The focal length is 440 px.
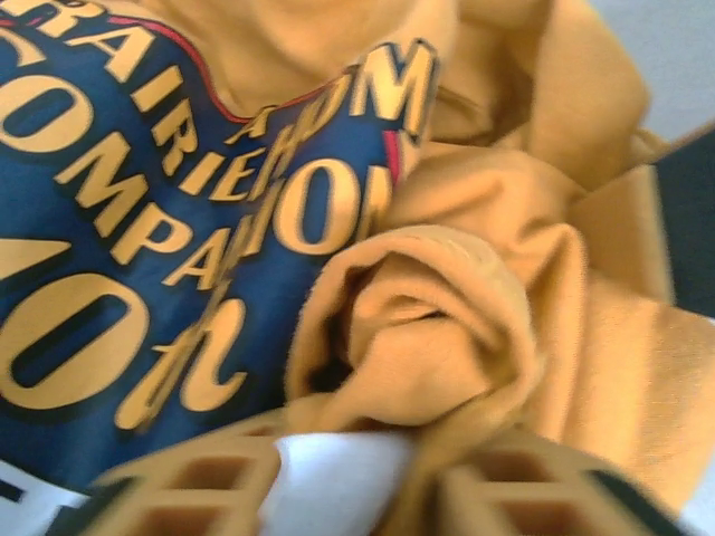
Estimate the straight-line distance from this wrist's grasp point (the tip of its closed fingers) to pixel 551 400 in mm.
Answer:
46

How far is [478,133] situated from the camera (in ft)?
0.488

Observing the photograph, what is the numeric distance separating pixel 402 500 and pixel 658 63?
0.749 feet

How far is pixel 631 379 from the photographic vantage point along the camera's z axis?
11.2cm

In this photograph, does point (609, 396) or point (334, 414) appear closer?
point (334, 414)

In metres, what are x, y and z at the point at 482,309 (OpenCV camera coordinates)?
(0.021, 0.007, 0.071)

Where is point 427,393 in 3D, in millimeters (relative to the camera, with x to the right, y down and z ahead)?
(12, 20, 69)

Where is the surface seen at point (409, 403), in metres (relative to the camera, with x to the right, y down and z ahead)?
(0.009, 0.022, 0.069)

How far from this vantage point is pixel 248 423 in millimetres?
83

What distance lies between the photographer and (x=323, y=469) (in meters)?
0.063

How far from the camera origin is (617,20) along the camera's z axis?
203 mm

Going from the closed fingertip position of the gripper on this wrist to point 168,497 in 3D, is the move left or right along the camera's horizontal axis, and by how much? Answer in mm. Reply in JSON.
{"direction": "left", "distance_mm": 26}

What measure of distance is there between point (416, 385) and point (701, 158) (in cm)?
7.8

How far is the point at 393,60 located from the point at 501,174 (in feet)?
0.128

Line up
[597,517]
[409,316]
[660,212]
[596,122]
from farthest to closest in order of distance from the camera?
1. [596,122]
2. [660,212]
3. [409,316]
4. [597,517]

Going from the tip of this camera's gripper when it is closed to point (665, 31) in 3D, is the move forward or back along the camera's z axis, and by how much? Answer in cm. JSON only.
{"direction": "forward", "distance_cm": 10.9}

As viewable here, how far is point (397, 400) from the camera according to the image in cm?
6.9

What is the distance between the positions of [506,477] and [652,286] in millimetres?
66

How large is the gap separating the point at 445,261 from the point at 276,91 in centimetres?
11.5

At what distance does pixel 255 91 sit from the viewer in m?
0.158

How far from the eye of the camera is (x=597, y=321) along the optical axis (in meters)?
0.113

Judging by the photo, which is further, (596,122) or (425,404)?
(596,122)

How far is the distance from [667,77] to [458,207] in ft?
0.535

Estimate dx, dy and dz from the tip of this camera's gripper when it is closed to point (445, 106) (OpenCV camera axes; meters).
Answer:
(0.030, -0.088, 0.053)

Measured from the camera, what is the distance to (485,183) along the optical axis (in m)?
0.109

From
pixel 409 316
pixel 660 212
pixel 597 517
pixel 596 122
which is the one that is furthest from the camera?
pixel 596 122

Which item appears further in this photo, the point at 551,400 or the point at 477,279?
the point at 551,400
